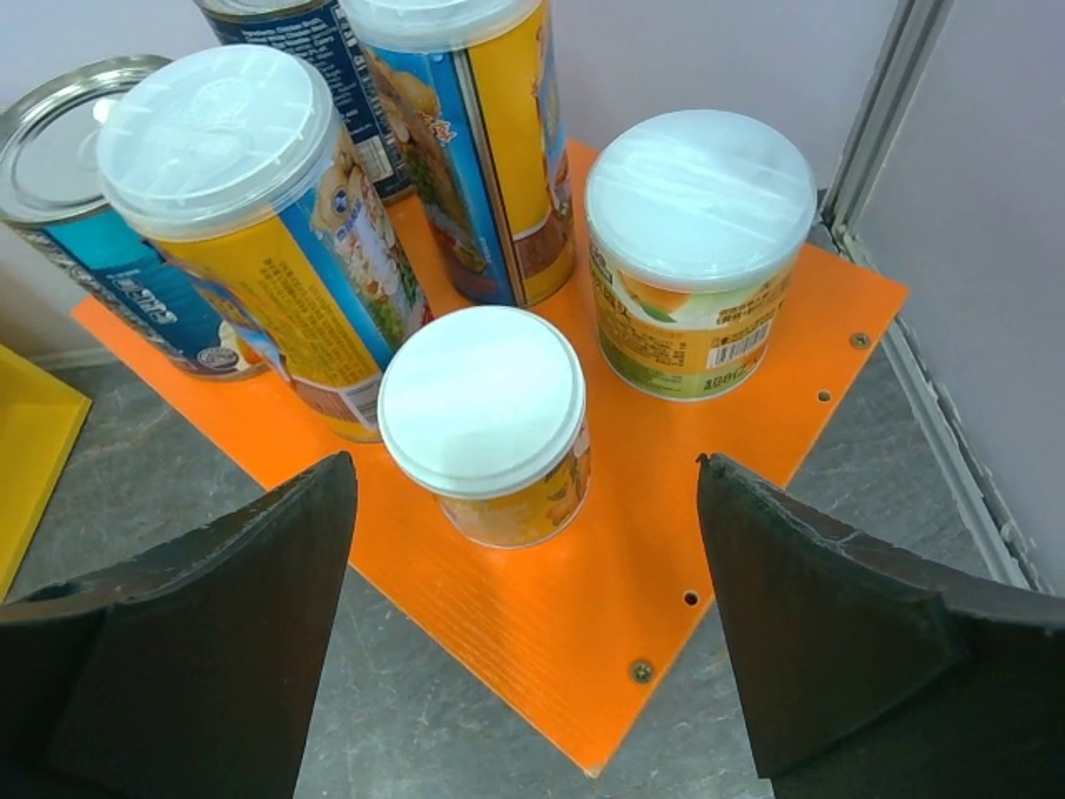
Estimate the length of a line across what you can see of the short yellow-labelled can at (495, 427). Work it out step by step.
Actual size: about 6.2 cm
Opposite edges: (383, 436), (584, 420)
Apparent size = sqrt((584 - 383)^2 + (436 - 420)^2) = 202 px
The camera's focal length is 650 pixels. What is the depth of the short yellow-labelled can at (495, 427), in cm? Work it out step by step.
Distance = focal length * actual size / apparent size = 650 * 6.2 / 202 = 20.0 cm
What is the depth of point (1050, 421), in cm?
52.6
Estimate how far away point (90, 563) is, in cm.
65.4
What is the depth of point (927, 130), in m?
0.601
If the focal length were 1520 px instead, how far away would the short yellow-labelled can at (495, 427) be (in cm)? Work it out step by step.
Distance = focal length * actual size / apparent size = 1520 * 6.2 / 202 = 46.7 cm
